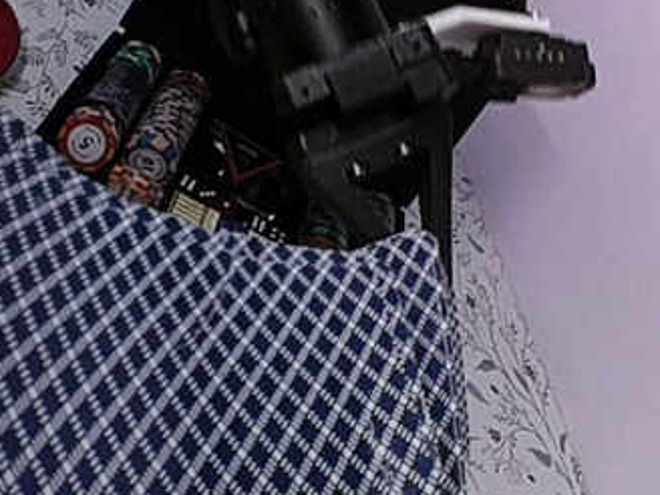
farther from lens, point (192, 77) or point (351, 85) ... point (192, 77)
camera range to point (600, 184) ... 657 mm
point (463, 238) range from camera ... 713 mm
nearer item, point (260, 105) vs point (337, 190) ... point (337, 190)
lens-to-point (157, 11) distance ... 506 mm
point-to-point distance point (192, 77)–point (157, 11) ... 62 mm
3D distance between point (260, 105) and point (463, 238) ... 279 mm
